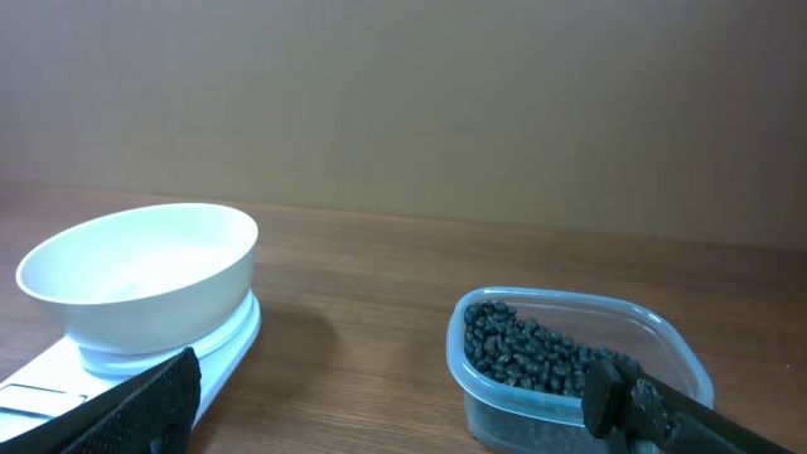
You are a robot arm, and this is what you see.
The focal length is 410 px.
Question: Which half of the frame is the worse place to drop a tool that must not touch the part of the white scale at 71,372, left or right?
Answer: left

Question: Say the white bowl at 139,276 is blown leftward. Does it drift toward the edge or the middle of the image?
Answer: the edge

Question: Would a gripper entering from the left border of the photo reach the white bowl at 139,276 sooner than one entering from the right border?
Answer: yes

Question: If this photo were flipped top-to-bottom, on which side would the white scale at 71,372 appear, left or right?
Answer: left

